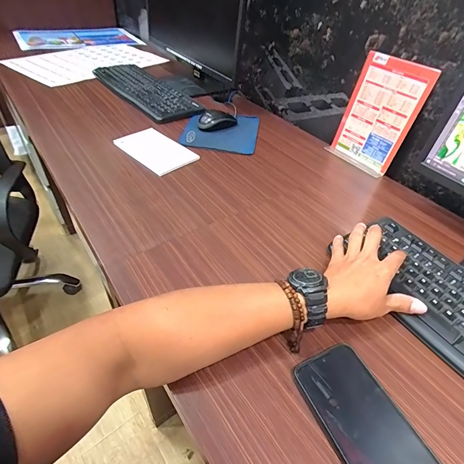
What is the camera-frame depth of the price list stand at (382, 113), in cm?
63.8
